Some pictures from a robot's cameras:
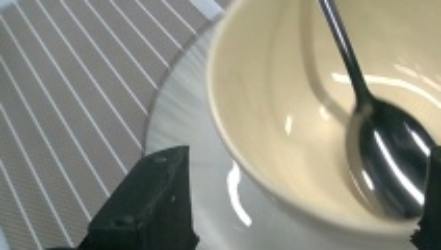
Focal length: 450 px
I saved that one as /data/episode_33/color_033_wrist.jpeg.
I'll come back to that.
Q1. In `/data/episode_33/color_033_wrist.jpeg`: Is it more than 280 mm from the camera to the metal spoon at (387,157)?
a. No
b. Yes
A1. a

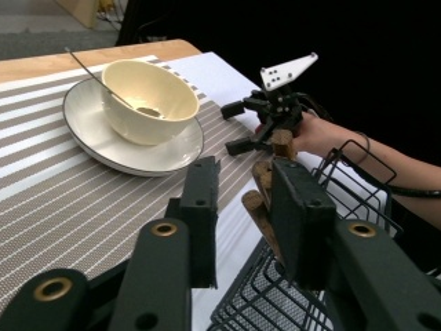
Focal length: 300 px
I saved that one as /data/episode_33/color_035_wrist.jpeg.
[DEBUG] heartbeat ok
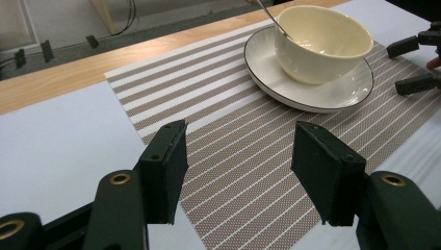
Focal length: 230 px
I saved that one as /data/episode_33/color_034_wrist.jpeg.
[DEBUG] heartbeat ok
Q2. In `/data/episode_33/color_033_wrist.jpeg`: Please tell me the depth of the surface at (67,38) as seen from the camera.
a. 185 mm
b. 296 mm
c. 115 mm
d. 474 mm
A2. b

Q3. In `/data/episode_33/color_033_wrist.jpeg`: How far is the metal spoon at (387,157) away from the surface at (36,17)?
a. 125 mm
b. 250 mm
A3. b

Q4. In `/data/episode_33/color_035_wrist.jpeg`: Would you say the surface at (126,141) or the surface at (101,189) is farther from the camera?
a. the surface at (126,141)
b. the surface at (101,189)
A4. a

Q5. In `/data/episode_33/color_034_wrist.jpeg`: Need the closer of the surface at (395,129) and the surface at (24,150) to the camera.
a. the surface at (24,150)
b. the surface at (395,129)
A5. a

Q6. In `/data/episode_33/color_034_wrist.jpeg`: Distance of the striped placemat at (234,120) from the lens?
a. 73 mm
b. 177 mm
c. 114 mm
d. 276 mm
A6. d

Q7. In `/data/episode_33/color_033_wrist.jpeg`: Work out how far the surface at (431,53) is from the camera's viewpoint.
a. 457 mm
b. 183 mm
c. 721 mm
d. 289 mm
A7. b

